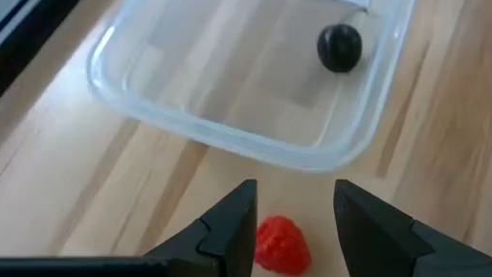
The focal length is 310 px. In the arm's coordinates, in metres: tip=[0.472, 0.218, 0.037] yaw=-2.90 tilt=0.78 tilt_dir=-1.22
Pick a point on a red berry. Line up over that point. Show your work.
Red berry: pixel (280, 245)
Going straight down, the gripper lands at: (304, 218)
Gap right in the picture ≈ -0.011 m
Gap up in the picture ≈ -0.014 m
Picture right, in the arm's axes = (cos(yaw), sin(yaw)) = (cos(-2.90), sin(-2.90)) = (-0.971, -0.239)
Picture up, in the arm's axes = (-sin(yaw), cos(yaw)) = (0.239, -0.971)
Move = gap right × picture right + gap up × picture up = -0.011 × (-0.971, -0.239) + (-0.014) × (0.239, -0.971) = (0.007, 0.016) m
Target = tip + move = (0.472, 0.218) + (0.007, 0.016) = (0.479, 0.234) m
Length of the move = √(0.007² + 0.016²) = 0.017 m
Already lined up (within 0.02 m)? 0.017 < 0.02, so yes
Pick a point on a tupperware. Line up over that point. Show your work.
Tupperware: pixel (243, 144)
Going straight down, the gripper lands at: (304, 218)
Gap right in the picture ≈ -0.030 m
Gap up in the picture ≈ 0.039 m
Picture right, in the arm's axes = (cos(yaw), sin(yaw)) = (cos(-2.90), sin(-2.90)) = (-0.971, -0.239)
Picture up, in the arm's axes = (-sin(yaw), cos(yaw)) = (0.239, -0.971)
Move = gap right × picture right + gap up × picture up = -0.030 × (-0.971, -0.239) + 0.039 × (0.239, -0.971) = (0.038, -0.031) m
Target = tip + move = (0.472, 0.218) + (0.038, -0.031) = (0.510, 0.187) m
Length of the move = √(0.038² + (-0.031)²) = 0.049 m
Already lined up (within 0.02 m)? 0.049 ≥ 0.02, so no
